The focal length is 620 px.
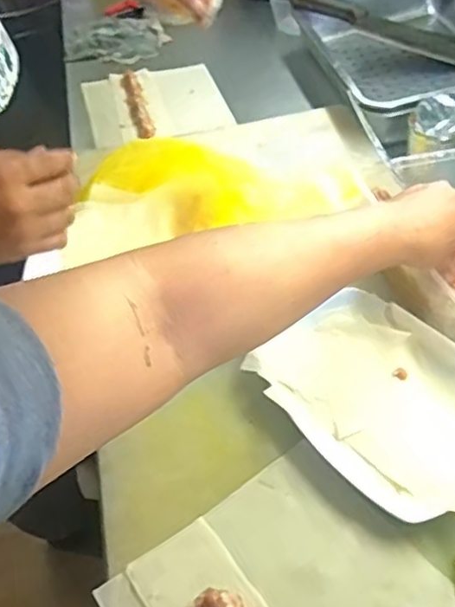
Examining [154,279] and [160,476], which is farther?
[160,476]

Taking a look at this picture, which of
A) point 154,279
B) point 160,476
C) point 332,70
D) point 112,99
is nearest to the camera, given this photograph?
point 154,279

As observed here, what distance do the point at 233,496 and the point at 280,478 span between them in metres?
0.042

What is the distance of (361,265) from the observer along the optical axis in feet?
1.417

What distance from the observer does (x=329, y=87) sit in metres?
1.157

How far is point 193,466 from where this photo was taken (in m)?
0.544

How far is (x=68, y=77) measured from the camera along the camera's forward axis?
111.0cm

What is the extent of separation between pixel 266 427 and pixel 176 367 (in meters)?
0.228

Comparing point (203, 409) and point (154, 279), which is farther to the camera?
point (203, 409)

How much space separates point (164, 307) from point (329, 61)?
3.031 ft

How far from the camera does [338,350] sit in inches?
22.75

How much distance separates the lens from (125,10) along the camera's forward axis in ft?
4.042

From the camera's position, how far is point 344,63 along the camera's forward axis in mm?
1122

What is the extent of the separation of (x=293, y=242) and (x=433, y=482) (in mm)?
232

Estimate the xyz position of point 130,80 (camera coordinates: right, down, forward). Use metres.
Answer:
(-0.151, -0.351, 1.026)

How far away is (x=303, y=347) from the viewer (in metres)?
0.581

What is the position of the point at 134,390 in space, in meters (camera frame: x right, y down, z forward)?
(-0.046, 0.044, 0.319)

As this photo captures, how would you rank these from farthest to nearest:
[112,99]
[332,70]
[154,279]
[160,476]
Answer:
[332,70] → [112,99] → [160,476] → [154,279]

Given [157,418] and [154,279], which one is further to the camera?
[157,418]

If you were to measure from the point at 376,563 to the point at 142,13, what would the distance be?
111.0 centimetres

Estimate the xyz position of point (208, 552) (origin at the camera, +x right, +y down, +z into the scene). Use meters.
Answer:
(-0.015, 0.196, 0.488)

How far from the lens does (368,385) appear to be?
0.555 meters

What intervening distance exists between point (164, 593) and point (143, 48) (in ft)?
3.147
